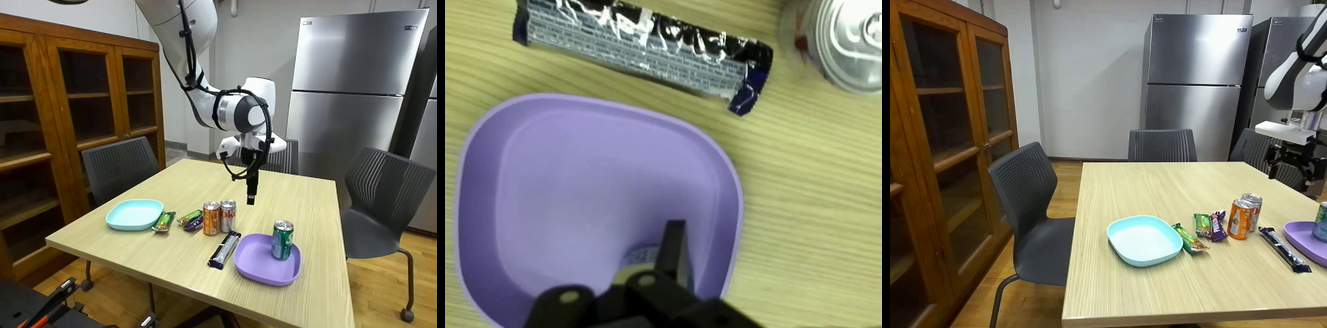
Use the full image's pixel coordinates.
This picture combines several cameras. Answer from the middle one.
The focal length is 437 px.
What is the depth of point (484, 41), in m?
0.276
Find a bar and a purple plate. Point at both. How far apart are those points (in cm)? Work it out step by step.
Bar: at (640, 44), depth ≈ 26.0 cm
Purple plate: at (593, 154), depth ≈ 29.9 cm
Gap in the image plane ≈ 7.4 cm
Depth gap = 29.9 − 26.0 = 3.9 cm
Total distance = √(gap in the image plane² + depth gap²) = √(7.4² + 3.9²) = 8.4 cm
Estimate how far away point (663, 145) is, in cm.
29.8
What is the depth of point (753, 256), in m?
0.332
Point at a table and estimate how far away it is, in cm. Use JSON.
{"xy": [844, 172], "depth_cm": 31.1}
